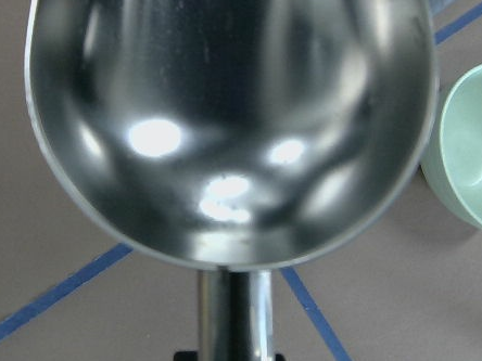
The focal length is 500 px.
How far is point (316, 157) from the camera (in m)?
0.142
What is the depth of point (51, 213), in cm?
34.3
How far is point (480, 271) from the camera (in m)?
0.416
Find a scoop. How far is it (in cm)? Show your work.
Position in the image: (230, 57)
Endpoints: (30, 112), (432, 112)
Span in the image = 432 − 30 = 402 px
True span ≈ 11.1 cm
Depth = focal length × true span / span in the image = 500 × 11.1 / 402 = 13.8 cm
